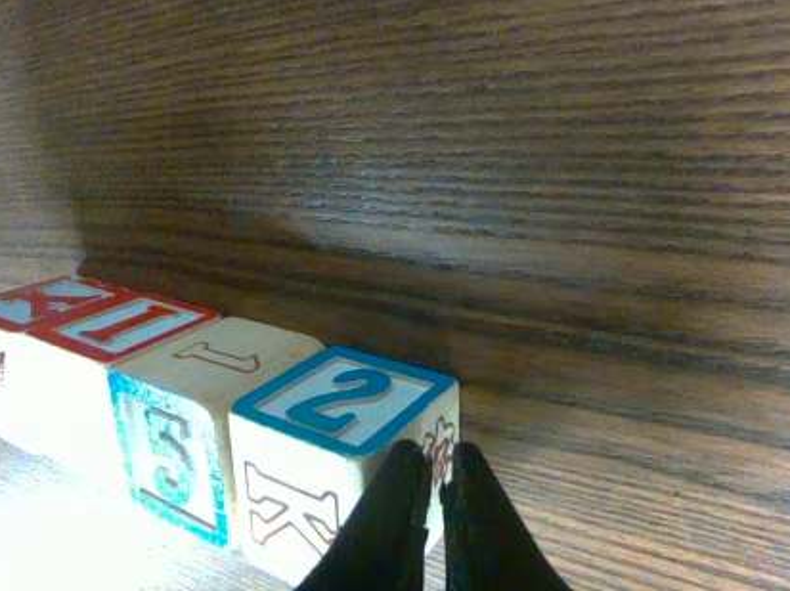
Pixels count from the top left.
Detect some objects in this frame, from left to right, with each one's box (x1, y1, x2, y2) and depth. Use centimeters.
wooden alphabet block: [109, 317, 323, 545], 10.5 cm
wooden alphabet block: [230, 348, 459, 585], 9.0 cm

